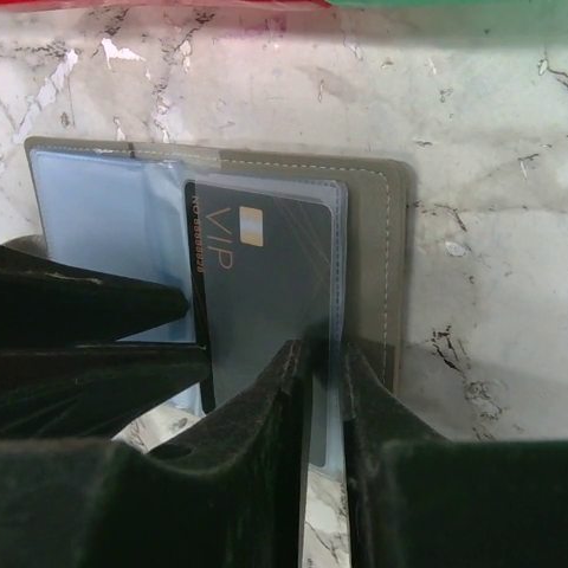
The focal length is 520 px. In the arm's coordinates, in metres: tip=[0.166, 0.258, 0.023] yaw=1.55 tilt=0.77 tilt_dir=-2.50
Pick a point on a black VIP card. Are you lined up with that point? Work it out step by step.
Black VIP card: at (260, 236)
Spot straight below the gripper: (344, 339)
Gap right in the picture ~ -0.024 m
Gap up in the picture ~ 0.032 m
Picture right, in the arm's axes = (cos(yaw), sin(yaw)) = (cos(1.55), sin(1.55)) = (0.021, 1.000)
Picture up, in the arm's axes = (-sin(yaw), cos(yaw)) = (-1.000, 0.021)
Move = gap right * picture right + gap up * picture up = -0.024 * (0.021, 1.000) + 0.032 * (-1.000, 0.021) = (-0.033, -0.023) m
Goal = tip + move = (0.166, 0.258) + (-0.033, -0.023) = (0.133, 0.235) m
Distance to move = sqrt((-0.033)**2 + (-0.023)**2) = 0.040 m
Lined up (within 0.02 m)? 0.040 >= 0.02, so no
